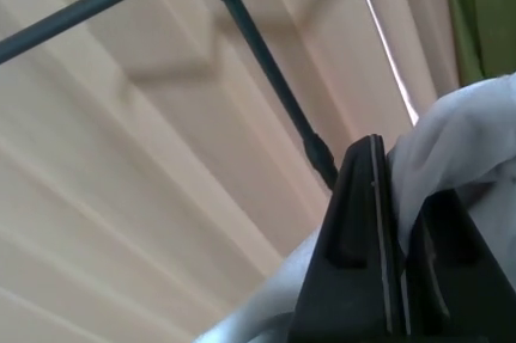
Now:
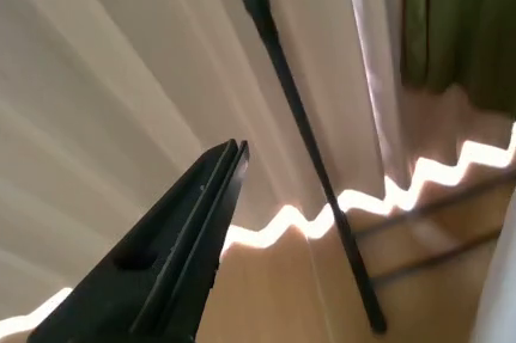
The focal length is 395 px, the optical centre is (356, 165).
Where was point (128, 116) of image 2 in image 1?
[222, 237]
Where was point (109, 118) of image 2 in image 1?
[206, 241]
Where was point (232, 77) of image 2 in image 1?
[308, 199]
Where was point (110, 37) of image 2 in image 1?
[207, 182]
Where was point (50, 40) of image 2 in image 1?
[163, 185]
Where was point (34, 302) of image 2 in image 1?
out of view
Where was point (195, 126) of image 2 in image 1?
[277, 244]
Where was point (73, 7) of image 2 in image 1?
[180, 162]
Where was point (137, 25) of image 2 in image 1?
[227, 170]
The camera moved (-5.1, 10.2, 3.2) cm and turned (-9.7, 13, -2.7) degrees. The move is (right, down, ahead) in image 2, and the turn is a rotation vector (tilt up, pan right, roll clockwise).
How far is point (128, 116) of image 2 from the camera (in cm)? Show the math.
In image 1: (222, 237)
Lens distortion: small
Corrected for the turn = (222, 237) rotated by (9.7, -13, 2.7) degrees = (113, 164)
Disparity in y = 164 − 116 = 48 px
Pixels from centre = 164 − 165 = -1 px
Depth = (focal length × move down − pixels from centre × move ahead) / disparity = (395 × 10.2 − (-1) × 3.2) / 48 = (4029 − (-3.2)) / 48 = 4032.2 / 48 = 84.0 cm
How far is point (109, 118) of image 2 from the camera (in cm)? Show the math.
In image 1: (206, 241)
Lens distortion: small
Corrected for the turn = (206, 241) rotated by (9.7, -13, 2.7) degrees = (93, 168)
Disparity in y = 168 − 118 = 50 px
Pixels from centre = 168 − 165 = 3 px
Depth = (focal length × move down − pixels from centre × move ahead) / disparity = (395 × 10.2 − 3 × 3.2) / 50 = (4029 − 9.6) / 50 = 4019.4 / 50 = 80.4 cm
